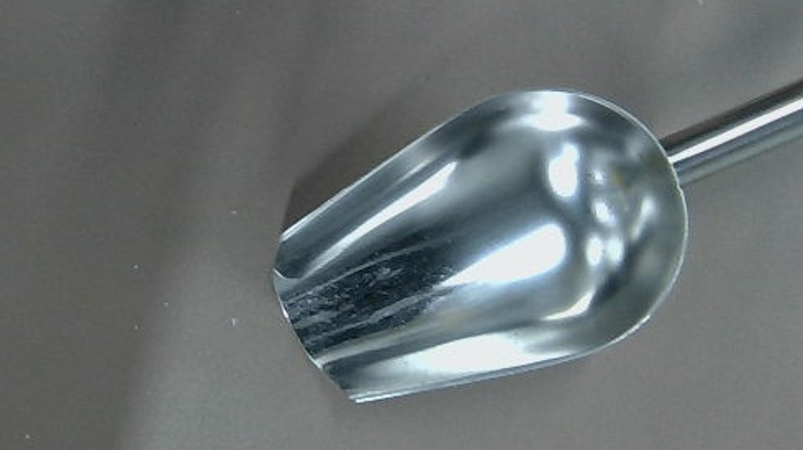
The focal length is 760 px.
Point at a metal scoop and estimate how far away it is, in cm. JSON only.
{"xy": [487, 244], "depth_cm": 28.3}
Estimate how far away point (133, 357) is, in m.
0.30
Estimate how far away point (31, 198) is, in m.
0.29
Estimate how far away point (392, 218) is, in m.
0.28
